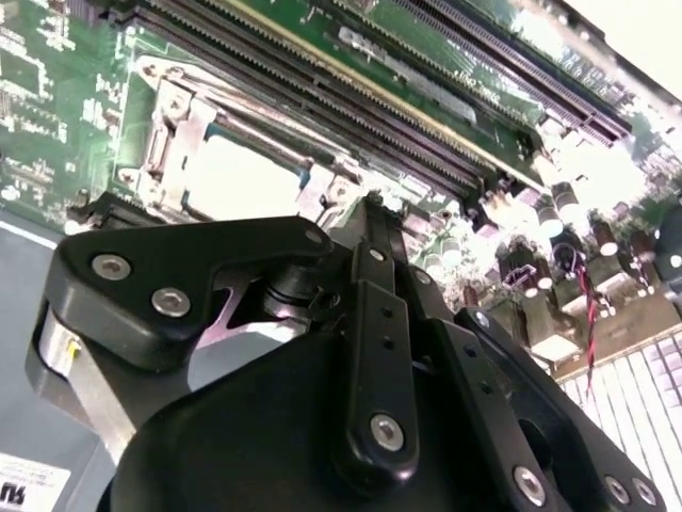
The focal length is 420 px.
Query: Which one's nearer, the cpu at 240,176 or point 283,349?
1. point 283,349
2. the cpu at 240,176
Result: 1. point 283,349
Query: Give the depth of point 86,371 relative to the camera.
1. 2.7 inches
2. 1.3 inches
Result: 1. 2.7 inches
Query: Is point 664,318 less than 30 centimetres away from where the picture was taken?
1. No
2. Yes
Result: 2. Yes
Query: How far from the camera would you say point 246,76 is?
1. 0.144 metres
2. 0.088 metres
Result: 1. 0.144 metres
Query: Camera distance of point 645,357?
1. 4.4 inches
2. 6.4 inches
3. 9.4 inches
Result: 2. 6.4 inches
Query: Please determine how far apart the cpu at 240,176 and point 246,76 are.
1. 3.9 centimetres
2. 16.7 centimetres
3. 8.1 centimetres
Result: 1. 3.9 centimetres
